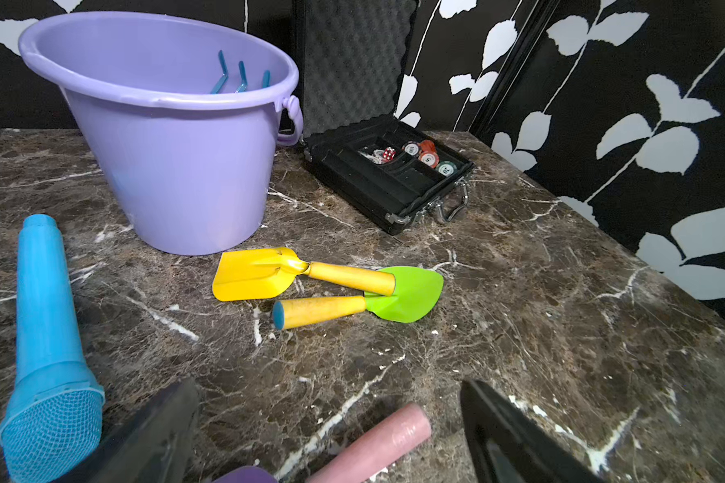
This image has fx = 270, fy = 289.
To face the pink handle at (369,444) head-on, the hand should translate 0.03 m right and 0.13 m down.
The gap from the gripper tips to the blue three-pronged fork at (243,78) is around 0.35 m.
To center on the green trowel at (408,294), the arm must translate right.
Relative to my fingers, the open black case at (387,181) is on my right.
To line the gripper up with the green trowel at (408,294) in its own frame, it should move 0.10 m right and 0.12 m down.
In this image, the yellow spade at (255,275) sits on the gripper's left.
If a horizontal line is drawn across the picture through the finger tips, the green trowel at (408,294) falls above it.
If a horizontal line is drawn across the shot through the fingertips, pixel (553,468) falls below it.
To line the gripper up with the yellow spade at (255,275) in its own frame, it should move 0.07 m left and 0.07 m down.
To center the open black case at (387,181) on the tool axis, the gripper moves 0.10 m right and 0.05 m down.
